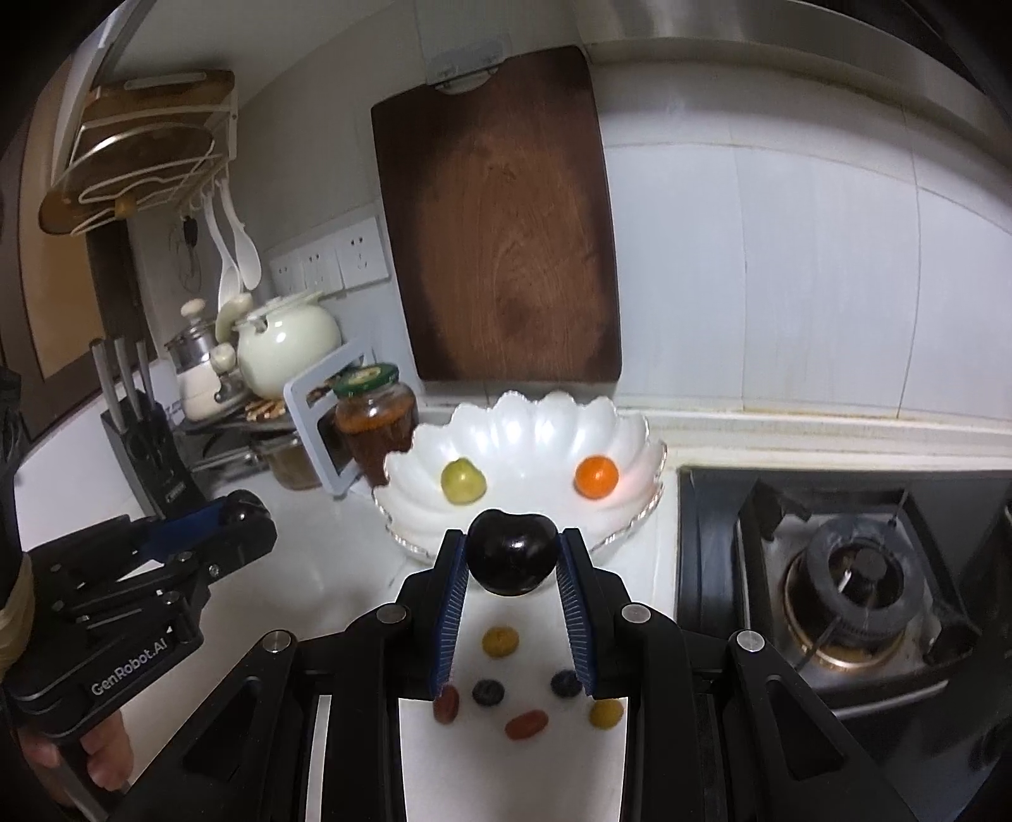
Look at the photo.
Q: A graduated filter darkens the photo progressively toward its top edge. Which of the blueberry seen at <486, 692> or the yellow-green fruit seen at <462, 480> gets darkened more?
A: the yellow-green fruit
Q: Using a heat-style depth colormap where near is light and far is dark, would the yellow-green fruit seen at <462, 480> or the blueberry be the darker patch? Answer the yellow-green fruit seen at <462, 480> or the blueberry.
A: the yellow-green fruit
